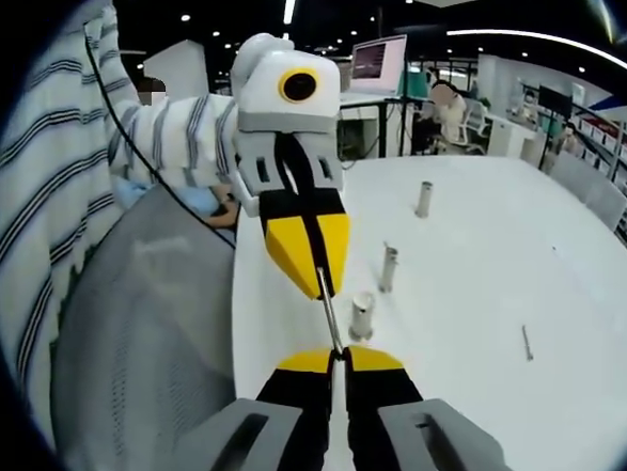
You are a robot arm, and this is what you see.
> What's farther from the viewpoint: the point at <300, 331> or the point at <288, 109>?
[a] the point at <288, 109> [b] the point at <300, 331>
[b]
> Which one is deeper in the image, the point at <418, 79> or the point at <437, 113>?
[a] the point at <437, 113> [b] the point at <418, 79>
[a]
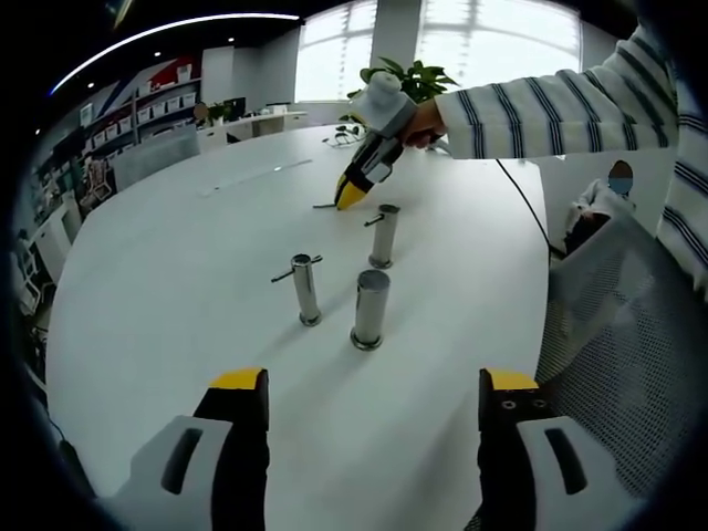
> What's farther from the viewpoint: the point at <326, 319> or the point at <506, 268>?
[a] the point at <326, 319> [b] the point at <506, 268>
[b]
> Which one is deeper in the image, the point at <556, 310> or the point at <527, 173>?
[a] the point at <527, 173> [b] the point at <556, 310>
[a]
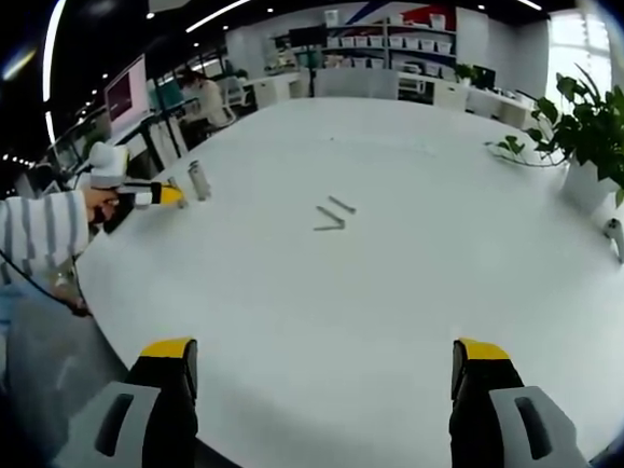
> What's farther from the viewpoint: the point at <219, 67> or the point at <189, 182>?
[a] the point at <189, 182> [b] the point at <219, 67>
[b]
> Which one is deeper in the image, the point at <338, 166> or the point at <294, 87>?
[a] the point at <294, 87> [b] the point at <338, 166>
[a]
